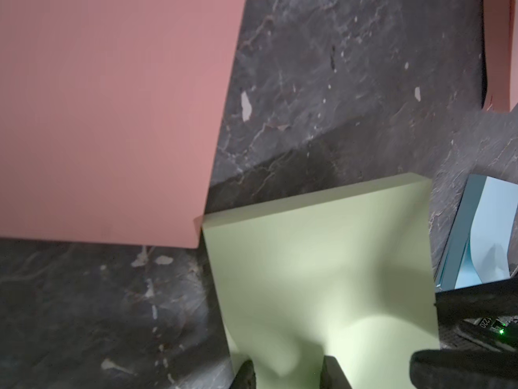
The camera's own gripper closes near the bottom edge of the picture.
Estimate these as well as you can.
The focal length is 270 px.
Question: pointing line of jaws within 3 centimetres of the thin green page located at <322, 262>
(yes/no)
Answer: No.

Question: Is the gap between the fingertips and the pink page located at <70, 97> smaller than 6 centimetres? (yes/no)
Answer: No.

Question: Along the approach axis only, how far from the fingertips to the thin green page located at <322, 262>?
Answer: Roughly 0.007 metres ahead of the tips.

